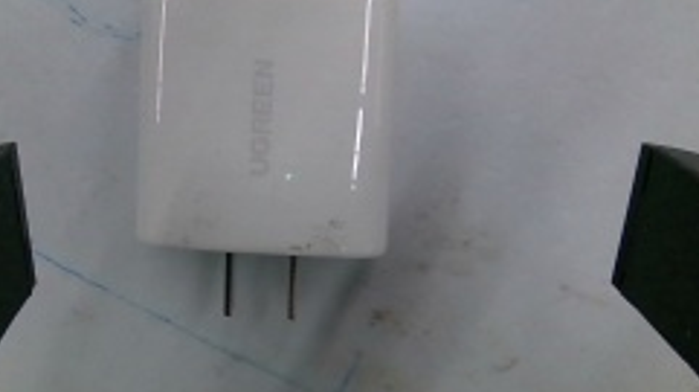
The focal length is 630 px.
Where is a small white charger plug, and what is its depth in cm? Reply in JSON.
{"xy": [265, 120], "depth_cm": 11.3}
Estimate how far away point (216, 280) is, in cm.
14.3
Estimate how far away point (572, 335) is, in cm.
13.8
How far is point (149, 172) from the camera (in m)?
0.115
